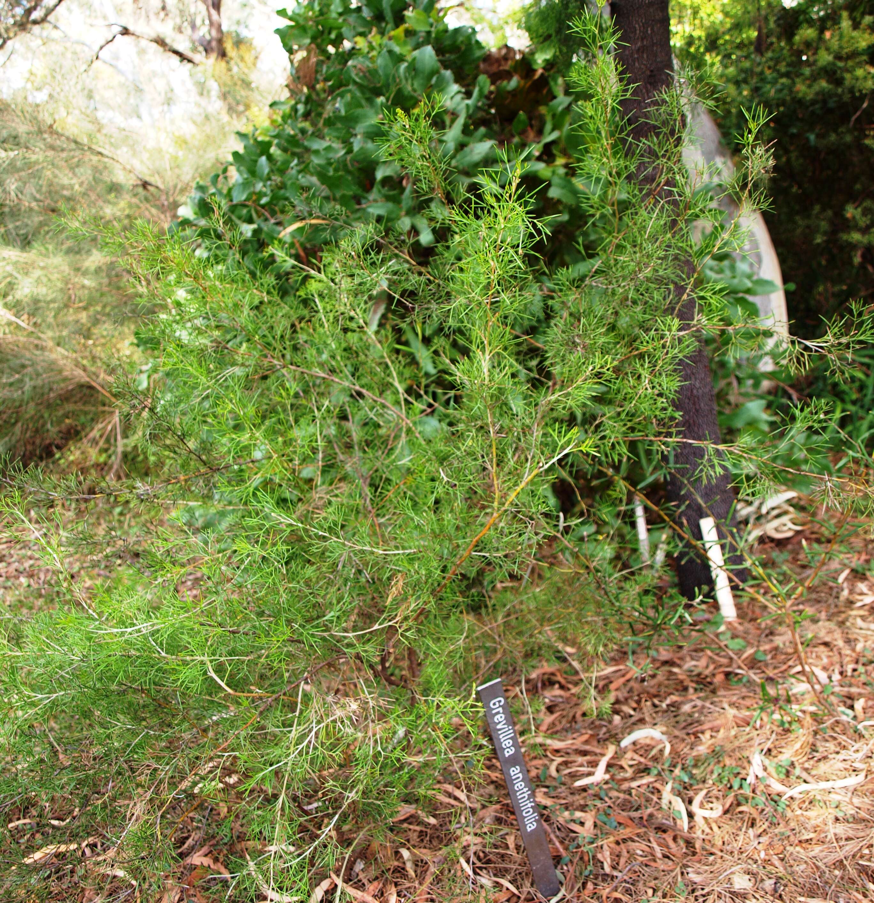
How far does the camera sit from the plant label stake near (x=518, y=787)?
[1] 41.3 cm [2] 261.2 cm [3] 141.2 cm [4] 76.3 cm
[3]

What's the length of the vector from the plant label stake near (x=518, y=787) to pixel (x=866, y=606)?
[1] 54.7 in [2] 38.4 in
[2]

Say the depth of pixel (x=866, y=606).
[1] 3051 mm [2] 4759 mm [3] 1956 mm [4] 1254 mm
[3]

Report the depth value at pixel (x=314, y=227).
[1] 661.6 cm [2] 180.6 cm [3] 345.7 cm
[2]

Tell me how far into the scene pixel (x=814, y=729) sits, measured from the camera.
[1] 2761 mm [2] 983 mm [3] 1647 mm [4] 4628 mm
[3]

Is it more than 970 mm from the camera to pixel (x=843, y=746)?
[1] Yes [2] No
[1]

